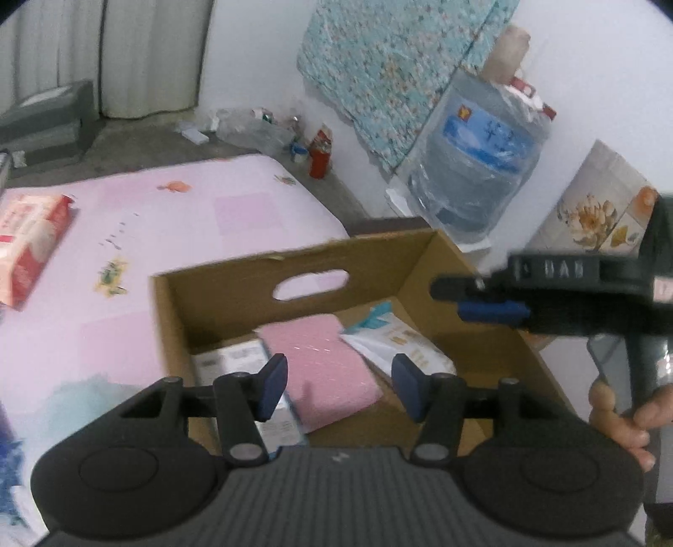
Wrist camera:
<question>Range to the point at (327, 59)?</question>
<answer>The distance between the lens and the point at (327, 59) is 129.0 cm.</answer>
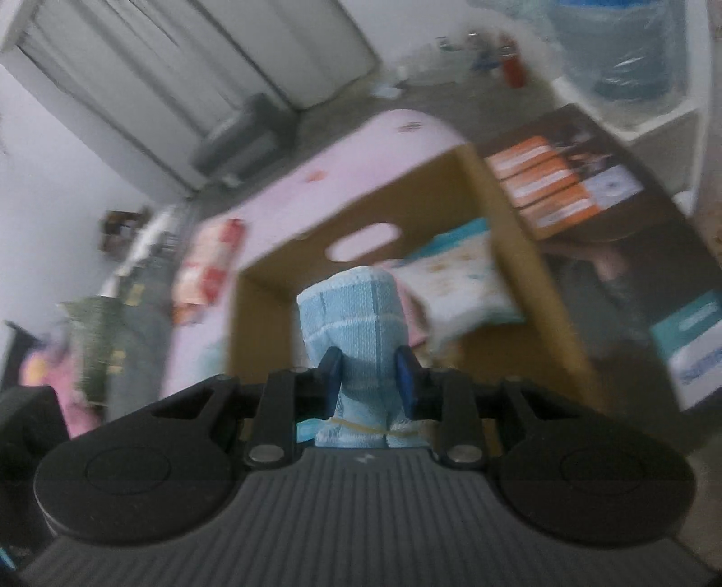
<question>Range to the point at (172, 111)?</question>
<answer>The distance between the lens and the point at (172, 111) is 203.0 cm.</answer>
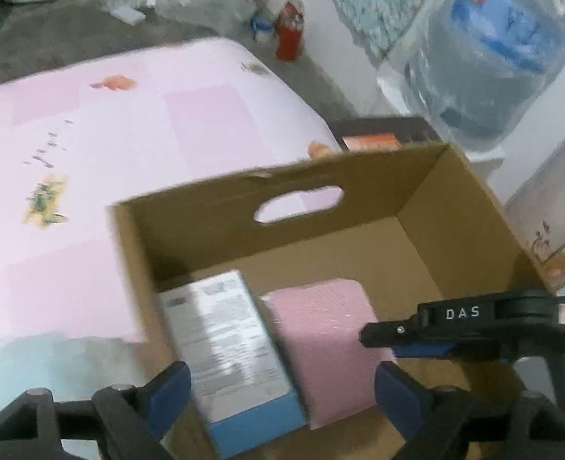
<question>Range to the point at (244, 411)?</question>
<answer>The distance between the lens and the point at (244, 411) is 24.1 cm.</answer>
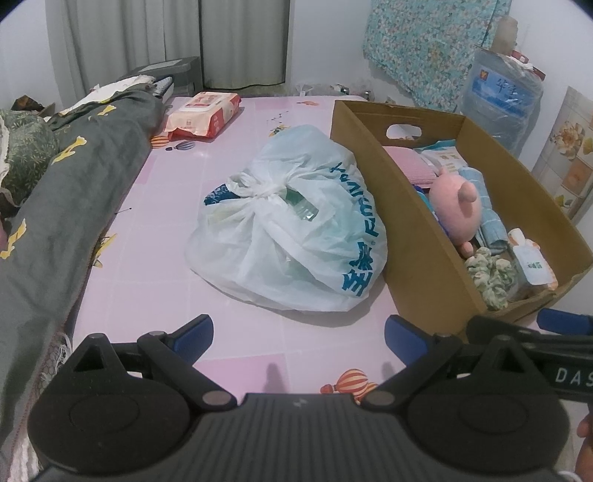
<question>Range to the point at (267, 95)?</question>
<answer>The distance between the lens and the point at (267, 95) is 198.4 cm.</answer>
